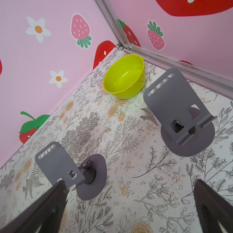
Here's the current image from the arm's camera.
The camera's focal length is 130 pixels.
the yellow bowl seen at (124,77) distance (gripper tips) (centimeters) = 30.0
